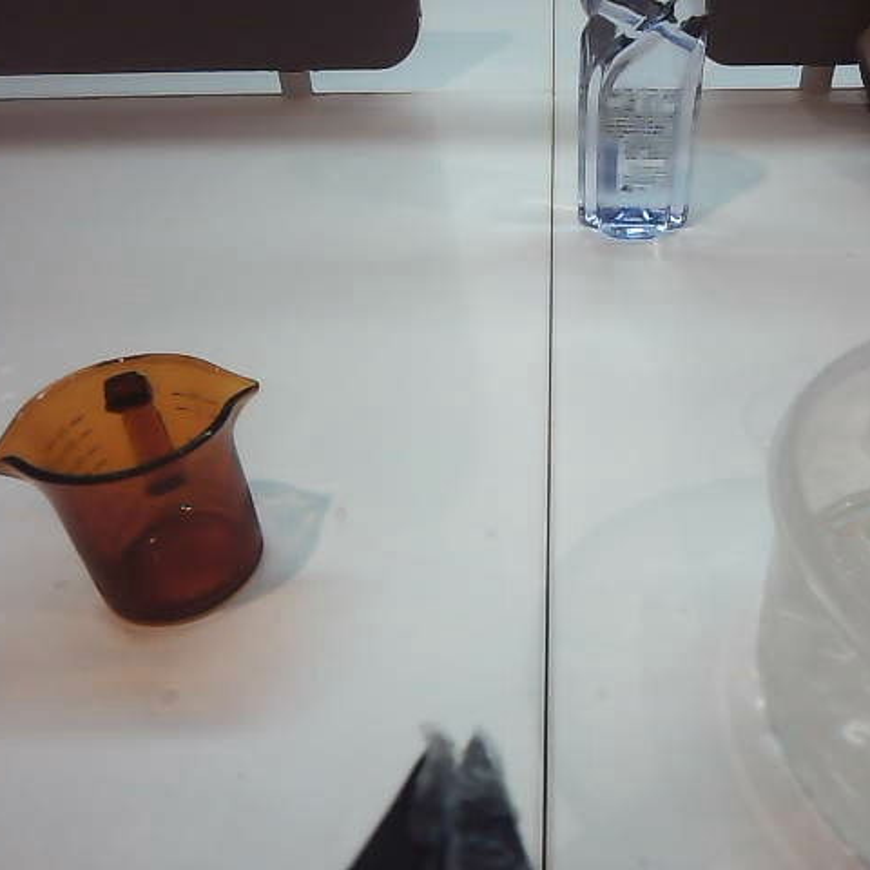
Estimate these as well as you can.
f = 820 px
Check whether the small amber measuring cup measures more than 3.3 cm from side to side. yes
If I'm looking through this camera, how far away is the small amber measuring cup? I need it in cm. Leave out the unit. 25.5
